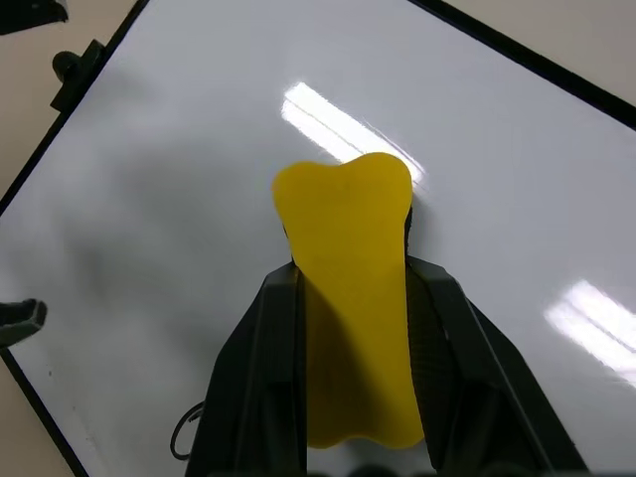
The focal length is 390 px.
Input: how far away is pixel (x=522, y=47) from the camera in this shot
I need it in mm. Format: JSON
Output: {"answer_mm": 121}
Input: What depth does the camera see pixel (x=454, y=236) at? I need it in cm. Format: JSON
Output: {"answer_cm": 12.2}
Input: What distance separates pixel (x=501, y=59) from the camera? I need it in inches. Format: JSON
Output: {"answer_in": 4.9}
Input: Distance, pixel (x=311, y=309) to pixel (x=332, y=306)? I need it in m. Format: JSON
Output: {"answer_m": 0.005}
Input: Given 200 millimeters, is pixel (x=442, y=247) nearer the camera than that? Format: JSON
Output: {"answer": true}
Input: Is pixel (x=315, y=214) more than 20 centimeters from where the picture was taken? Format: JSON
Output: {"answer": false}
